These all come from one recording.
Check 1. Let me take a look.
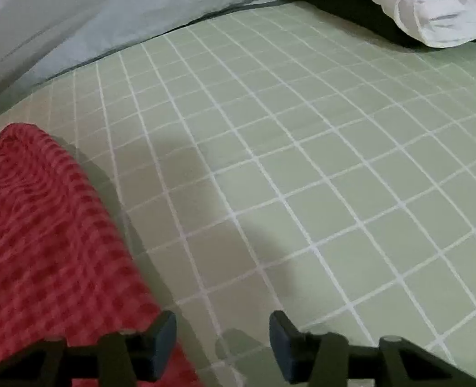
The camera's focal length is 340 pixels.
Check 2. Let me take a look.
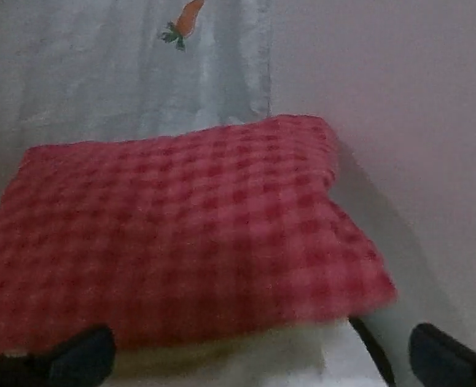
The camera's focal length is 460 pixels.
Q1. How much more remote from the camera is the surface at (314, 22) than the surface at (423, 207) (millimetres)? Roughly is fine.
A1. 70

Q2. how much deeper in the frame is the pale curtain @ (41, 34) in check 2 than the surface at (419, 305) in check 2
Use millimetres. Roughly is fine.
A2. 56

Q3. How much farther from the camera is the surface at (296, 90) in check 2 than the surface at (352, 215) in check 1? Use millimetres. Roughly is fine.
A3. 170

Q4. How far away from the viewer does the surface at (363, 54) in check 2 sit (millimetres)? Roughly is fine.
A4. 297

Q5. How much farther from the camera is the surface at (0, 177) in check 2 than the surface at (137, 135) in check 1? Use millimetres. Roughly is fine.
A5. 64

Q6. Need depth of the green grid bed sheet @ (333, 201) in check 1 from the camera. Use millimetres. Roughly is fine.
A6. 233

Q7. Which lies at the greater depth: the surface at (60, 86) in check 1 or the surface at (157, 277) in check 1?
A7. surface at (60, 86) in check 1

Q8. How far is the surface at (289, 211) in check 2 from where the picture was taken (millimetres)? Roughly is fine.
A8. 265

